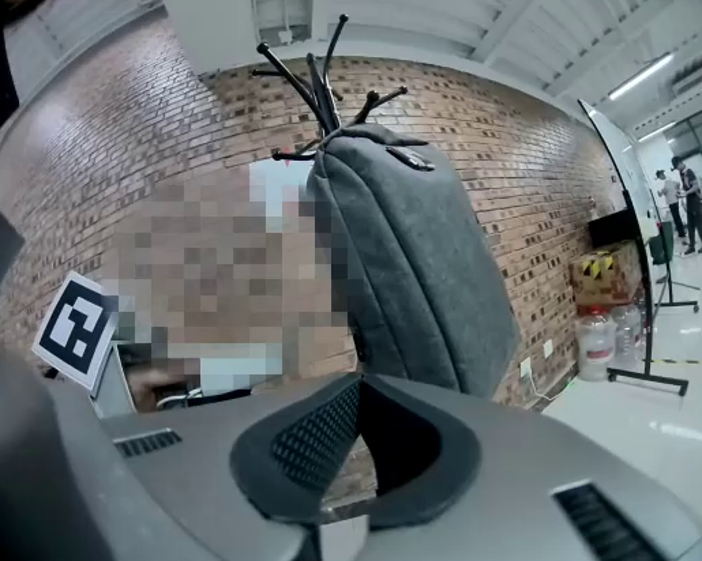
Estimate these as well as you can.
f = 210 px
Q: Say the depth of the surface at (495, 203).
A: 91.9cm.
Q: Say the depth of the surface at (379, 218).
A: 19.0cm.
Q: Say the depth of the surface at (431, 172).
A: 22.8cm.
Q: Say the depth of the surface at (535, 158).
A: 104.1cm.
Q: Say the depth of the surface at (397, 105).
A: 88.1cm.
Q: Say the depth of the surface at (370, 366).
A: 20.1cm.
